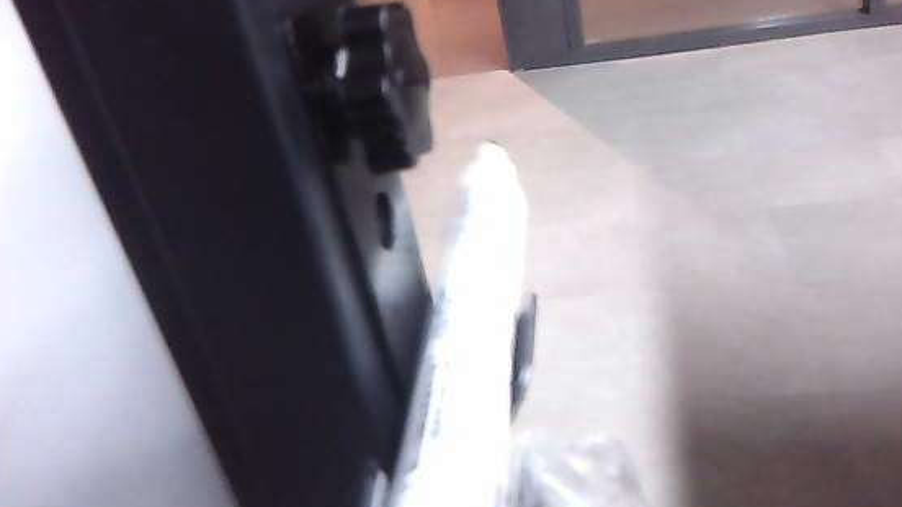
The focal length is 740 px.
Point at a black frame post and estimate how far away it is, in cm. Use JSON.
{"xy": [198, 208], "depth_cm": 9.3}
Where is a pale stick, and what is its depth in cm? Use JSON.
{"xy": [473, 355], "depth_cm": 11.0}
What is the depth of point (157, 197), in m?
0.094
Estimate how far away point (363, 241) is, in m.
0.098
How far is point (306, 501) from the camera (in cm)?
11.0
